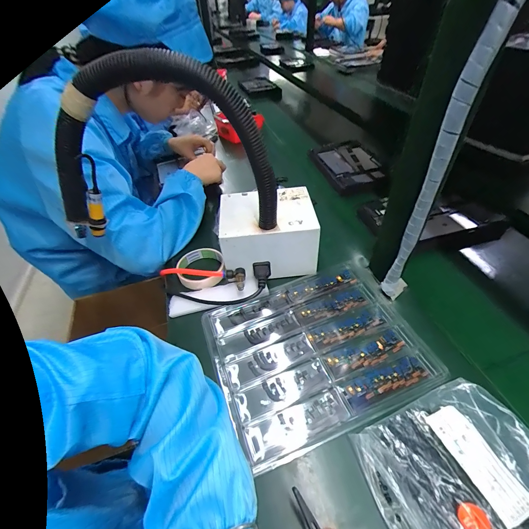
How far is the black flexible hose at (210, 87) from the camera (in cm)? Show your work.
Edge pixels: (54, 146), (265, 146)
Physical size ≈ 28.3 cm
Size in pixels = 265 − 54 = 211 px
Focal length ≈ 280 px
Depth = focal length × physical size ÷ size in pixels = 280 × 28.3 ÷ 211 = 37.6 cm
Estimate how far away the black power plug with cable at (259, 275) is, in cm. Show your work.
Edge pixels: (169, 295), (270, 263)
Physical size ≈ 17.3 cm
Size in pixels = √((270 − 169)² + (295 − 263)²) = 106 px
Depth = focal length × physical size ÷ size in pixels = 280 × 17.3 ÷ 106 = 45.7 cm
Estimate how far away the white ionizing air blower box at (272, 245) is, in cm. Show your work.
Edge pixels: (218, 232), (320, 232)
Physical size ≈ 17.9 cm
Size in pixels = 320 − 218 = 102 px
Depth = focal length × physical size ÷ size in pixels = 280 × 17.9 ÷ 102 = 49.1 cm
